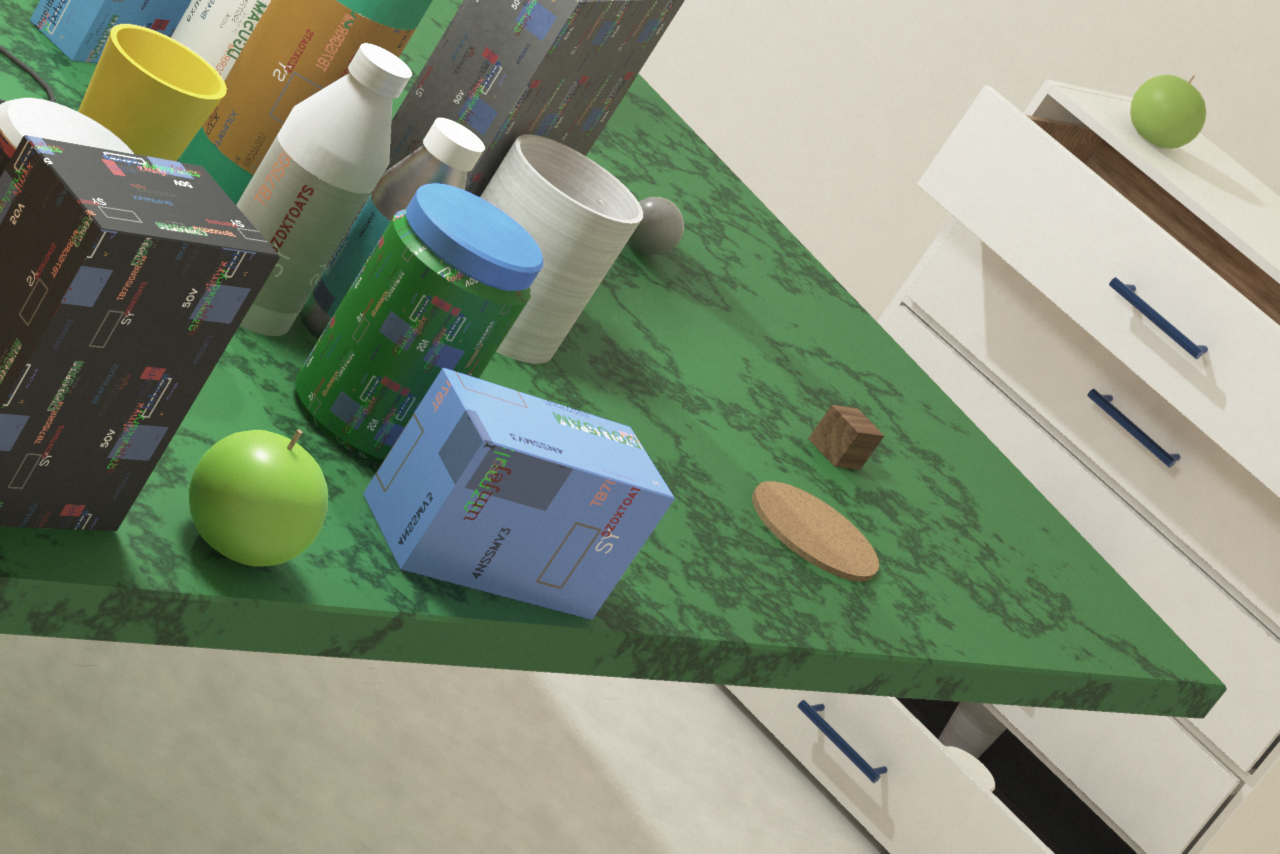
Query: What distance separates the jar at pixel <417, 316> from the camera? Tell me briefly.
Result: 139 cm from the camera.
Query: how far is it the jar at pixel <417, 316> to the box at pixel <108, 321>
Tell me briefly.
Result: The distance is about 27 cm.
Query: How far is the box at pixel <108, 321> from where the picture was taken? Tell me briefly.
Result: Around 114 cm.
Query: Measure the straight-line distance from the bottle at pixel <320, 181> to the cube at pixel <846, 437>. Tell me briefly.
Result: The distance is about 47 cm.
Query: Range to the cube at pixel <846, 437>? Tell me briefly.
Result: Close to 179 cm.
